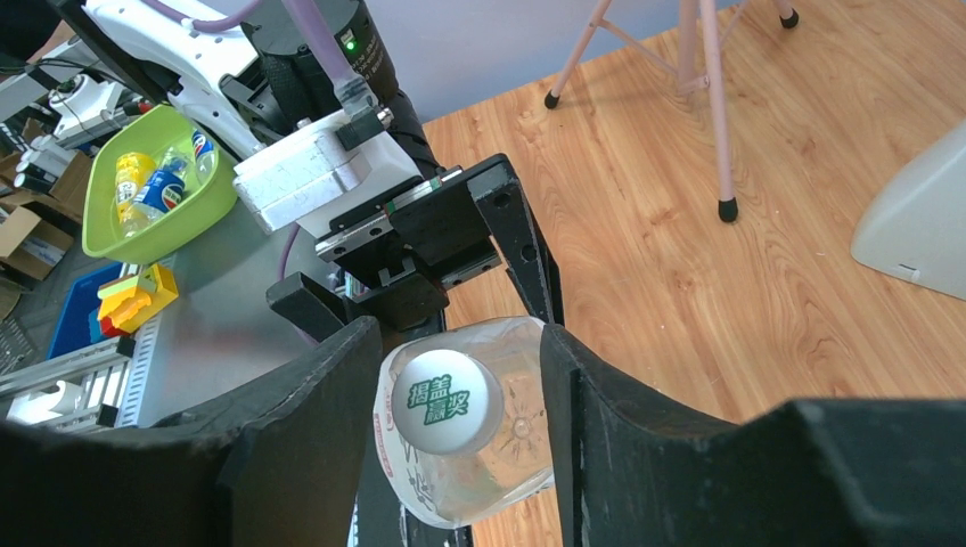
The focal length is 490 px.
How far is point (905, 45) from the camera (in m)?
0.58
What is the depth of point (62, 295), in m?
2.31
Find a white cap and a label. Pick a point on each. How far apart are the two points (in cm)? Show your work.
White cap: at (448, 393), depth: about 13.4 cm
Label: at (162, 190), depth: about 86.8 cm
Difference in the image plane: about 58.4 cm
Depth difference = 86.8 - 13.4 = 73.4 cm
Straight-line distance = sqrt(difference in the image plane^2 + depth difference^2) = sqrt(58.4^2 + 73.4^2) = 93.8 cm
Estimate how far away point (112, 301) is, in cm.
73.8
